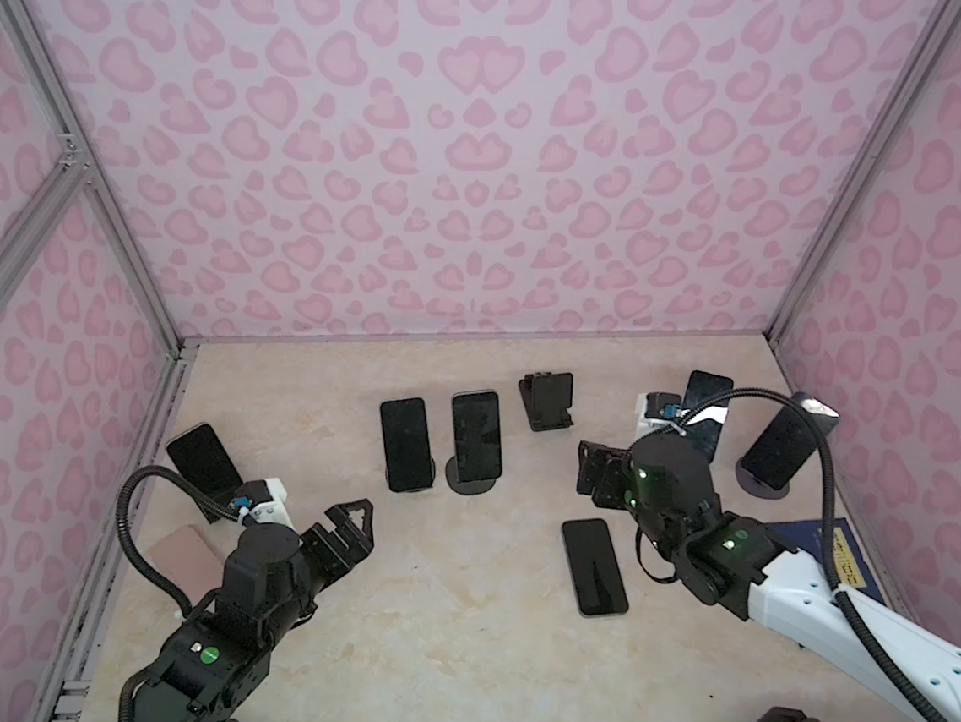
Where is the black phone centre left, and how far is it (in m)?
(407, 445), 0.968 m
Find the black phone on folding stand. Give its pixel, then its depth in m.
(589, 558), 0.936 m
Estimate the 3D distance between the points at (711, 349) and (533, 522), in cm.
53.2
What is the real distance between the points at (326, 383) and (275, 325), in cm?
17.8
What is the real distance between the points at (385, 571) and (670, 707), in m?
0.42
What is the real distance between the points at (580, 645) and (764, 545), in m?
0.37
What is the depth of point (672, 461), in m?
0.60
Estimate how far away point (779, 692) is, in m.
0.83
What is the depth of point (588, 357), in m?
1.21
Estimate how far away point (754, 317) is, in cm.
125.3
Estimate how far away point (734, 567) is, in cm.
56.2
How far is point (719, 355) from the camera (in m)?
1.22
